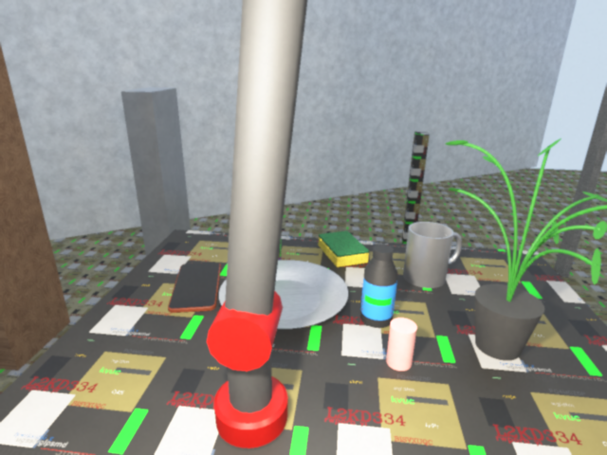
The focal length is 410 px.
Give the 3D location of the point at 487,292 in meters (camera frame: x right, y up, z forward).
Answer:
(0.264, -0.093, 0.584)

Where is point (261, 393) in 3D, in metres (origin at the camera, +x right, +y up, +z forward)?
(-0.045, -0.176, 0.430)

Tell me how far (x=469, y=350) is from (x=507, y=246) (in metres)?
0.161

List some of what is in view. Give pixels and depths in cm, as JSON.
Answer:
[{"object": "sponge", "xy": [343, 248], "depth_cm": 83.0}, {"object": "cylinder", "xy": [401, 343], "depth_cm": 53.0}, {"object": "bottle", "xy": [379, 288], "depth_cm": 60.5}, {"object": "phone", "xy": [195, 288], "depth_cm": 71.8}]

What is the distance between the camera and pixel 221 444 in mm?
440

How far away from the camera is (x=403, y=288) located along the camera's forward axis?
74.3 cm

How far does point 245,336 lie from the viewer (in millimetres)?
384

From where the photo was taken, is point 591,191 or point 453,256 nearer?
point 453,256

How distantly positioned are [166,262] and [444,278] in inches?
21.46

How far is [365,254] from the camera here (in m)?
0.824

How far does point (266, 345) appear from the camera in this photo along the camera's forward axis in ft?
1.262

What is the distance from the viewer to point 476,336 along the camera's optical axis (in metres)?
0.590

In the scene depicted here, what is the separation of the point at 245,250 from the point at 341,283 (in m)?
0.383

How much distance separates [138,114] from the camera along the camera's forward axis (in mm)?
2196

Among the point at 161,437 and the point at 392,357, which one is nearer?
the point at 161,437

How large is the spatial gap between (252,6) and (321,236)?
628mm

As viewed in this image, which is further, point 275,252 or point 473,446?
point 473,446

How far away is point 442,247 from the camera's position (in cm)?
71.6
